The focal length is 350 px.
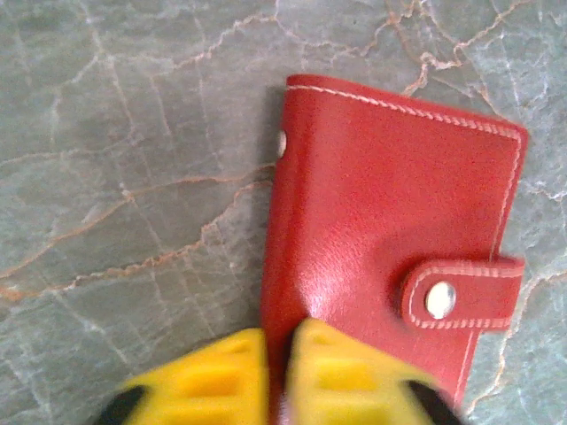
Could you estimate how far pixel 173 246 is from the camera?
87 millimetres

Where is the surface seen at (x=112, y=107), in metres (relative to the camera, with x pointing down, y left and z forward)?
(-0.024, 0.037, 0.077)

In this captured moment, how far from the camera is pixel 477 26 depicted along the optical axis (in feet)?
0.338

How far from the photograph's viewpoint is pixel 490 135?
9.5cm

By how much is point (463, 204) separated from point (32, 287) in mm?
111

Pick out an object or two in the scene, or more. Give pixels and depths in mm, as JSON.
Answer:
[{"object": "card holder", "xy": [390, 240], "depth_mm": 91}]

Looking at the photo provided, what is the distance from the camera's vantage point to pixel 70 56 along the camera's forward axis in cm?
7.3

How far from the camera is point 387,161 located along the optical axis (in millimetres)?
86

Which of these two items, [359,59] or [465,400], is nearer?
[359,59]

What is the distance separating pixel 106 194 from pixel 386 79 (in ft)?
0.259

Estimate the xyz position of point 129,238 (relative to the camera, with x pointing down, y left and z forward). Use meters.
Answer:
(0.006, 0.036, 0.083)

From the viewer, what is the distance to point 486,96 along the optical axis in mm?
109

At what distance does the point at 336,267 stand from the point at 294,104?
4.1 centimetres

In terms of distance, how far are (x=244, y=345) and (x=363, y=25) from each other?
87 mm

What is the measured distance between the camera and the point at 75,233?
0.079 meters

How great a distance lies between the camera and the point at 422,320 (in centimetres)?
9.6

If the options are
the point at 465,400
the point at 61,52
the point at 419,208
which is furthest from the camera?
the point at 465,400

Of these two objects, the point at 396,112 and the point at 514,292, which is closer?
the point at 396,112
